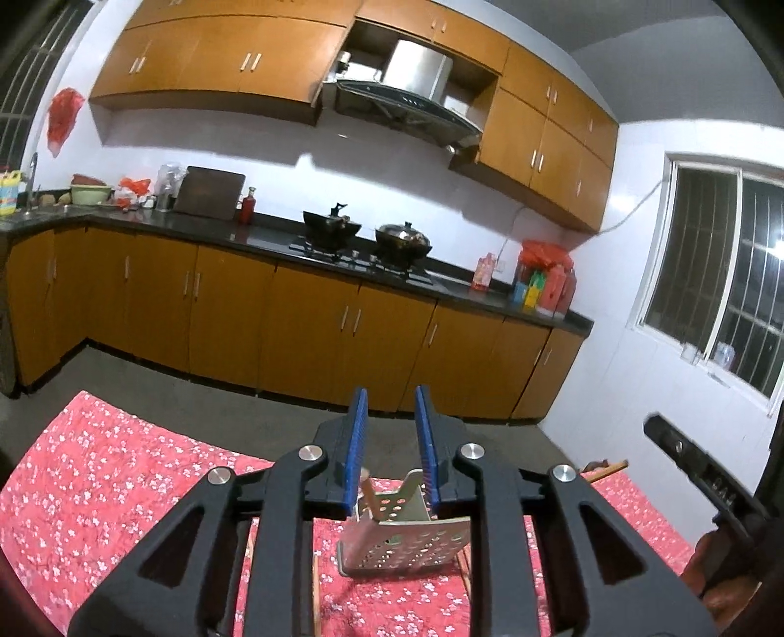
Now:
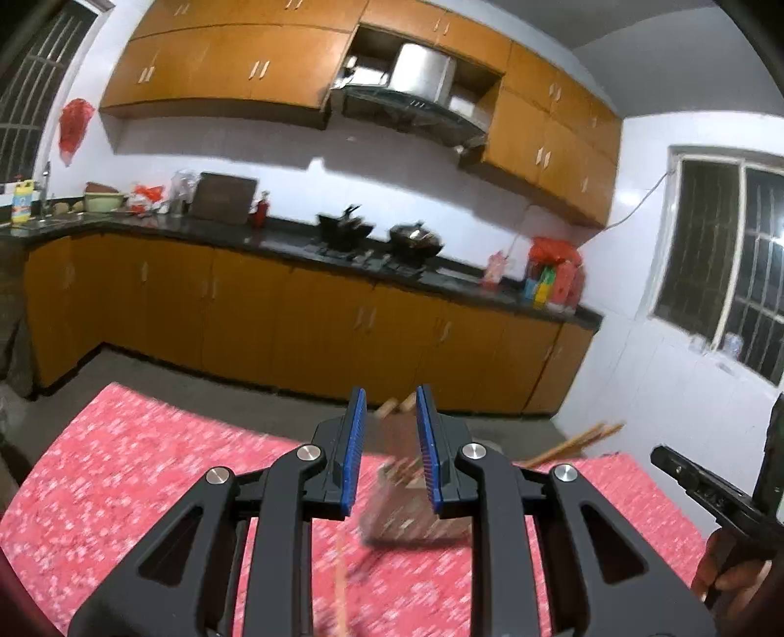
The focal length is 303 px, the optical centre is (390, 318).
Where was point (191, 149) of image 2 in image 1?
[180, 143]
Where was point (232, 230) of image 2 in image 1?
[217, 226]
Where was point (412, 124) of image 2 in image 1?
[406, 122]
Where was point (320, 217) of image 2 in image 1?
[307, 214]
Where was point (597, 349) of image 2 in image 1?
[586, 355]
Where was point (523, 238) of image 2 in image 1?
[513, 241]
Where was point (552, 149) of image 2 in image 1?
[547, 152]
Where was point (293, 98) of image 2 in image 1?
[284, 92]
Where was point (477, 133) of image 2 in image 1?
[471, 132]
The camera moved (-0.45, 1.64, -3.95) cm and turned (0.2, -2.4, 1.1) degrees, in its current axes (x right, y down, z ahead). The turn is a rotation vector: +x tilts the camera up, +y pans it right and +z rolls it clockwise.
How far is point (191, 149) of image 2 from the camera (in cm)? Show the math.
Same point in image 1: (180, 143)
Lens distortion: too large to triangulate
Estimated depth ≈ 143.9 cm
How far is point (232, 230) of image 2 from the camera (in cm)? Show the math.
Same point in image 1: (217, 226)
Lens distortion: too large to triangulate
Estimated depth ≈ 143.0 cm
